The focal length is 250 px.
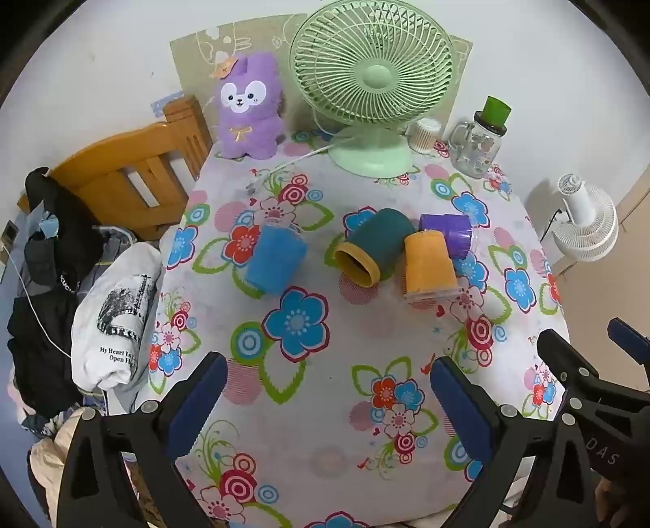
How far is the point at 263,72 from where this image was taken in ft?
1.051

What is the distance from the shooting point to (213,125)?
45.1cm

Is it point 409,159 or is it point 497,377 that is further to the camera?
point 409,159

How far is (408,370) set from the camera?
28.8 cm

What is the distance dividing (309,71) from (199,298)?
0.344 metres

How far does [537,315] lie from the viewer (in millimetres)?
315

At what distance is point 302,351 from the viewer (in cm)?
29.8

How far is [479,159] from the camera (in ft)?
1.286

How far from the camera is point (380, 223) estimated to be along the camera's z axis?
0.316 meters

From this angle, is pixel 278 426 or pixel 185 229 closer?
pixel 278 426

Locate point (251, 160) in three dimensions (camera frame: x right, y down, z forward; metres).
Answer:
(-0.154, -0.250, 0.449)

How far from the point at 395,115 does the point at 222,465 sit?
20.18 inches

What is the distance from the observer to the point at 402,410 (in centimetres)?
26.7

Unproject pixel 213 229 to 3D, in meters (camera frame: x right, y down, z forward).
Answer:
(-0.186, -0.087, 0.374)

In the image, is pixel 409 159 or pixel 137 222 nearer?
pixel 409 159

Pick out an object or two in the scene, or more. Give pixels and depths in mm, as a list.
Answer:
- purple cup [447, 233]: 307 mm
- green desk fan [372, 81]: 224 mm
- wooden chair [134, 171]: 498 mm
- orange cup [428, 262]: 278 mm
- dark teal cup [374, 250]: 296 mm
- blue cup [276, 260]: 293 mm

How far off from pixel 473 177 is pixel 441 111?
17.4 cm

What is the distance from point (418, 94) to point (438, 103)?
5.7 centimetres
